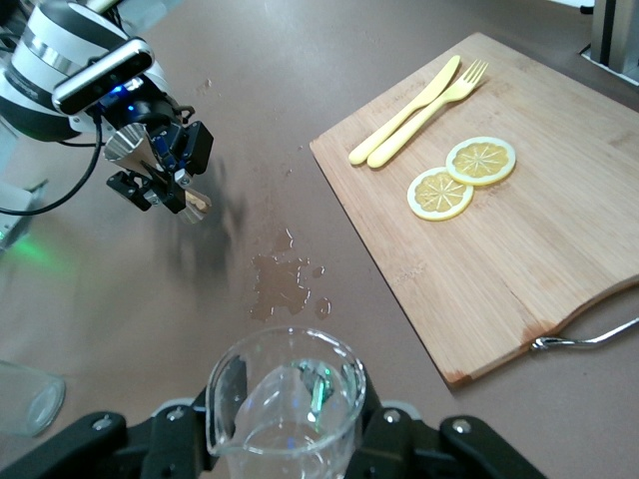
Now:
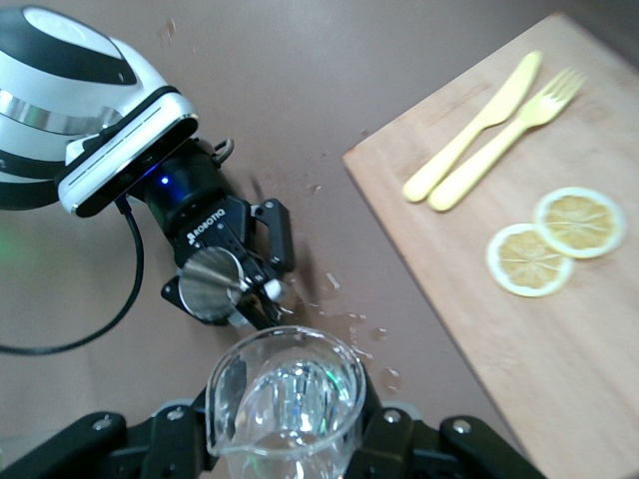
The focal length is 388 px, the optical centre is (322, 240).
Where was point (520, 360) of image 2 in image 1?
[426, 269]
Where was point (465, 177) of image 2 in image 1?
[396, 141]
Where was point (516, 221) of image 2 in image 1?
[433, 166]
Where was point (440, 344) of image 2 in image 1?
[368, 273]
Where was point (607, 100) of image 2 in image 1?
[509, 79]
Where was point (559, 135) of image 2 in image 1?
[472, 106]
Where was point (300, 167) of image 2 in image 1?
[279, 159]
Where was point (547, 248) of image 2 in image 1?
[454, 182]
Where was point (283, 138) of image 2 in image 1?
[271, 142]
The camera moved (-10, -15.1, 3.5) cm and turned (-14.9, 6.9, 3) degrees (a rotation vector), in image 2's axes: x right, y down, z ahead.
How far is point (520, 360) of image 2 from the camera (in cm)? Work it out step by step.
Match in image 1: (426, 269)
Lens distortion: small
Without the rotation = (426, 269) rotated by (14.9, -6.9, -3) degrees = (377, 163)
Parallax in y = 163 − 360 = -197 px
Pixels from centre = 163 − 240 = -77 px
Depth = (focal length × move down − pixels from centre × move ahead) ÷ parallax = (388 × (-15.1) − (-77) × 3.5) ÷ (-197) = (-5858.8 − (-269.5)) ÷ (-197) = -5589.3 ÷ (-197) = 28.4 cm
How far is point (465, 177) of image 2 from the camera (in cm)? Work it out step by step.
Match in image 1: (396, 141)
Lens distortion: small
Without the rotation = (396, 141) rotated by (14.9, -6.9, -3) degrees = (345, 23)
Parallax in y = 23 − 177 = -154 px
Pixels from centre = 23 − 240 = -217 px
Depth = (focal length × move down − pixels from centre × move ahead) ÷ parallax = (388 × (-15.1) − (-217) × 3.5) ÷ (-154) = (-5858.8 − (-759.5)) ÷ (-154) = -5099.3 ÷ (-154) = 33.1 cm
